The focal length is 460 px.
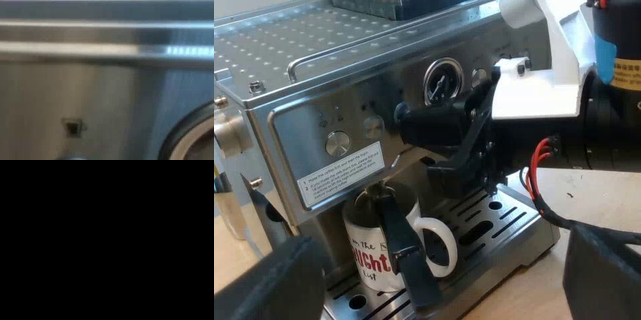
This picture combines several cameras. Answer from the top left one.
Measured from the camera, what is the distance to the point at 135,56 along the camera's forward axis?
9.8 centimetres

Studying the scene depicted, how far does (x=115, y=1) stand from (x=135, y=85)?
2.0cm

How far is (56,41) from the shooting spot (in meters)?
0.098

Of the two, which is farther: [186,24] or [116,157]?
[116,157]

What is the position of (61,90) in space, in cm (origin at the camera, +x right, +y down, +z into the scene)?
(-1.0, 0.2, 10.5)

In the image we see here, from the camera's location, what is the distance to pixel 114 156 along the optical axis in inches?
4.41

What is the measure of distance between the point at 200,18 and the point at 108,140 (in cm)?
3.6

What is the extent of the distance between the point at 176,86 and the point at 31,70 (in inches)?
1.26

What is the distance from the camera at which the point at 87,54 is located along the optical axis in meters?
0.100

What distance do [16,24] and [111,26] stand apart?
0.79 inches

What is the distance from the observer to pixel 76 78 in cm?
10.3

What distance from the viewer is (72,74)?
0.103m

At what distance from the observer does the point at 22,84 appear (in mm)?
106

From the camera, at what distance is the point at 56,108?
0.108m

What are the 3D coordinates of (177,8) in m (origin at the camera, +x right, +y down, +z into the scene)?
(0.013, -0.013, 0.090)

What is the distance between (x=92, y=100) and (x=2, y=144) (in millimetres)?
29

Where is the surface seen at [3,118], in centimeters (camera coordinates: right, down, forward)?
(-2.6, 0.9, 11.3)

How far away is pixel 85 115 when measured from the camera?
0.107 metres
